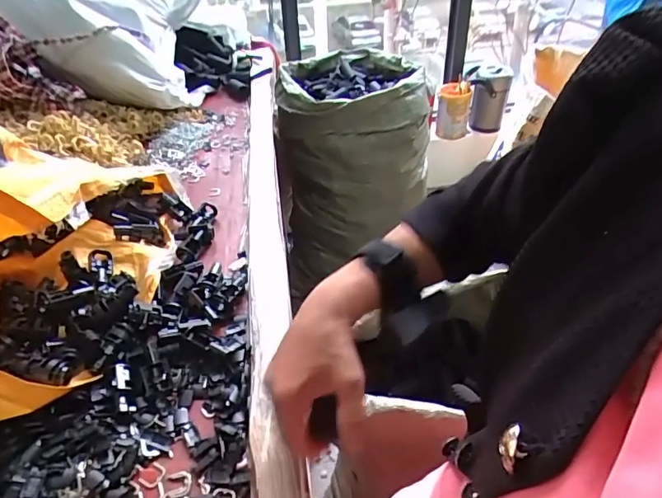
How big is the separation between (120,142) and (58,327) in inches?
18.74

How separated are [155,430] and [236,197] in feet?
1.351

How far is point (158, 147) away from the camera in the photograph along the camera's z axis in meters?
0.868

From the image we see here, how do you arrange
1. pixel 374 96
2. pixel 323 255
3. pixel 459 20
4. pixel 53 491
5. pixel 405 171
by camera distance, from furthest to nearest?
pixel 459 20, pixel 323 255, pixel 405 171, pixel 374 96, pixel 53 491

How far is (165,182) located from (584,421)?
677mm

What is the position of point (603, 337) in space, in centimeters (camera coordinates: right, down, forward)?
(10.8, 3.5, 19.1)

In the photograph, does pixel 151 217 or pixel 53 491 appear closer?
pixel 53 491

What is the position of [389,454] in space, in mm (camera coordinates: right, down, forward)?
(72, 255, 594)

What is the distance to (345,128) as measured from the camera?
107.2 cm

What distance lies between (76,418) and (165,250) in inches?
9.74

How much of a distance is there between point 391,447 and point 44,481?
37.5 cm

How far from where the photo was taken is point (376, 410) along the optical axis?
621 millimetres

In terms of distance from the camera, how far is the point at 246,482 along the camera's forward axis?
39.0 cm

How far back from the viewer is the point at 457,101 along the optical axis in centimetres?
171.7

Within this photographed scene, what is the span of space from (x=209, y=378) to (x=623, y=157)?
398 mm

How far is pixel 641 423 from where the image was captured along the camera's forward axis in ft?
0.553

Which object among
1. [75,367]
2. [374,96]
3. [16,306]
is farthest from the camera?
[374,96]

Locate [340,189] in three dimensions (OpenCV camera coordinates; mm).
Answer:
(23, -146, 1173)

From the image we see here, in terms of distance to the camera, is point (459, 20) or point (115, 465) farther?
point (459, 20)

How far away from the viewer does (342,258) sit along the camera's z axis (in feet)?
4.508

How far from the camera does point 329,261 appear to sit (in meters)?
1.402

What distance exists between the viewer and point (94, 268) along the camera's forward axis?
578 millimetres

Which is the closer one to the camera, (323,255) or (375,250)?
(375,250)
